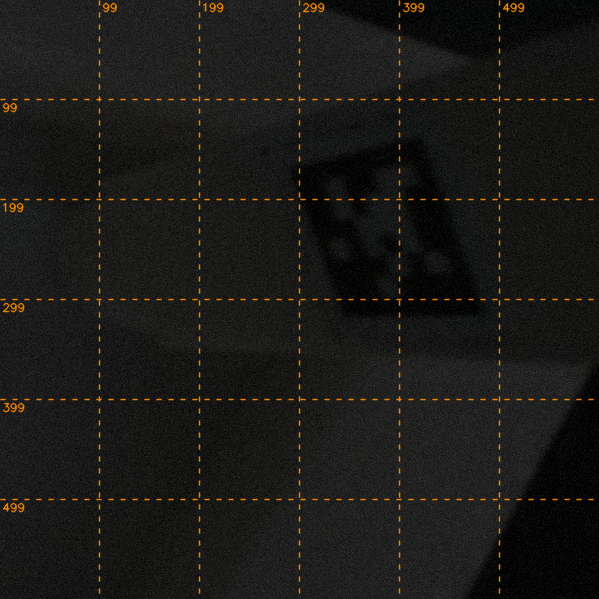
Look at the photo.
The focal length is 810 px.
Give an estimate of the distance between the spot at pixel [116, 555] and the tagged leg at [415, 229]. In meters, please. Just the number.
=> 0.10
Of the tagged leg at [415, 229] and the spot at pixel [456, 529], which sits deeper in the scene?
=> spot at pixel [456, 529]
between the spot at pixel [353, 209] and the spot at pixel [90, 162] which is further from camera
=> spot at pixel [90, 162]
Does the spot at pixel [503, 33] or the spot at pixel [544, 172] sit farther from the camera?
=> spot at pixel [503, 33]
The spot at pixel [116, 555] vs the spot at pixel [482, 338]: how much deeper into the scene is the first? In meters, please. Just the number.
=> 0.08
